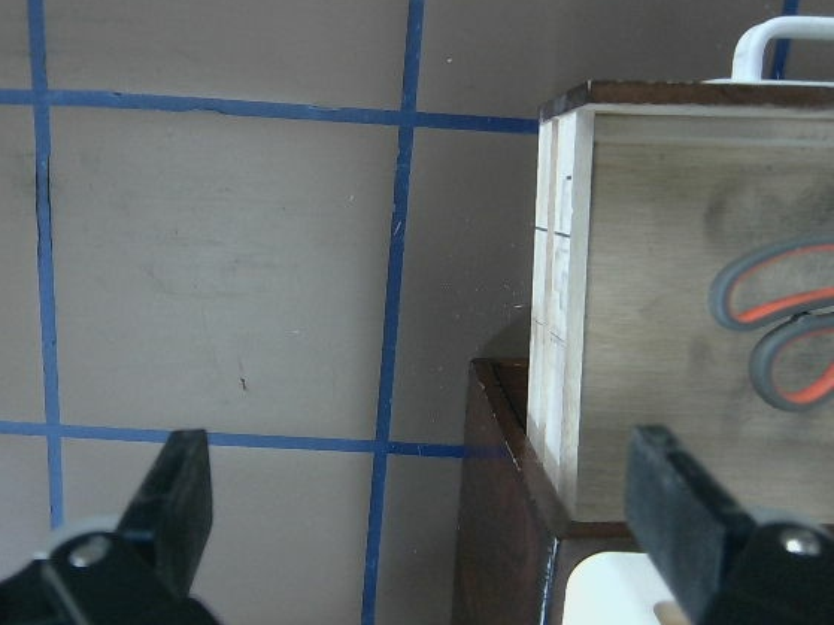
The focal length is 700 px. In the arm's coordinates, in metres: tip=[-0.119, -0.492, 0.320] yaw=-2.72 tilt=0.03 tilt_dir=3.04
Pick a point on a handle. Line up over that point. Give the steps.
Handle: at (785, 27)
Where the gripper would land: (382, 218)
Offset right in the image ≈ 0.180 m
Offset up in the image ≈ 0.106 m
Image right, in the arm's axes = (cos(yaw), sin(yaw)) = (cos(-2.72), sin(-2.72)) = (-0.912, -0.409)
Image up, in the arm's axes = (-sin(yaw), cos(yaw)) = (0.409, -0.912)
Move = offset right × image right + offset up × image up = 0.180 × (-0.912, -0.409) + 0.106 × (0.409, -0.912) = (-0.121, -0.170) m
Goal = tip + move = (-0.119, -0.492) + (-0.121, -0.170) = (-0.240, -0.662) m
Length of the move = √((-0.121)² + (-0.170)²) = 0.209 m
Lined up already (within 0.02 m)? 0.209 ≥ 0.02, so no
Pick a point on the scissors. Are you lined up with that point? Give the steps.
Scissors: at (795, 308)
Where the gripper would land: (382, 218)
Offset right in the image ≈ 0.213 m
Offset up in the image ≈ -0.033 m
Image right, in the arm's axes = (cos(yaw), sin(yaw)) = (cos(-2.72), sin(-2.72)) = (-0.912, -0.409)
Image up, in the arm's axes = (-sin(yaw), cos(yaw)) = (0.409, -0.912)
Move = offset right × image right + offset up × image up = 0.213 × (-0.912, -0.409) + (-0.033) × (0.409, -0.912) = (-0.208, -0.057) m
Goal = tip + move = (-0.119, -0.492) + (-0.208, -0.057) = (-0.327, -0.549) m
Length of the move = √((-0.208)² + (-0.057)²) = 0.216 m
Lined up (within 0.02 m)? 0.216 ≥ 0.02, so no
